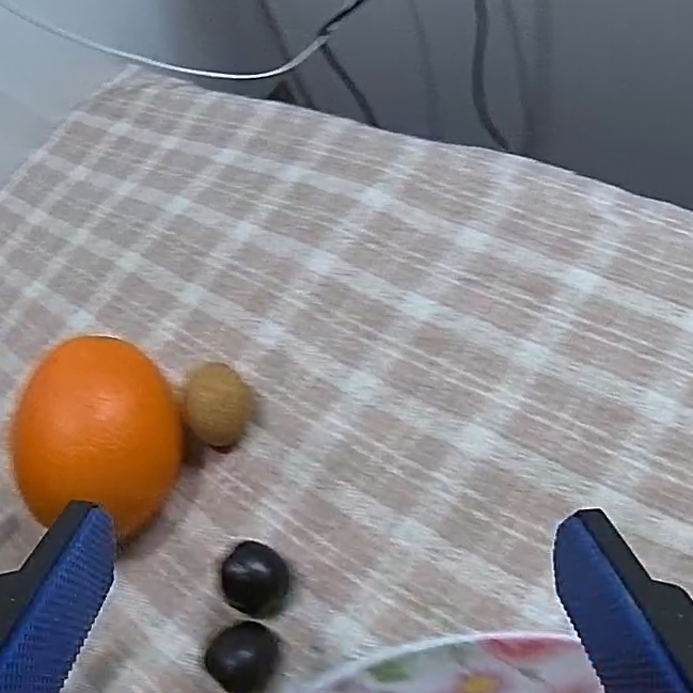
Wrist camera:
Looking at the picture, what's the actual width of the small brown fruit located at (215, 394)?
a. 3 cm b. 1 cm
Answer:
a
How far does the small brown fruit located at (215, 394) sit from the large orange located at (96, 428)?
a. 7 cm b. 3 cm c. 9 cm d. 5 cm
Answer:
d
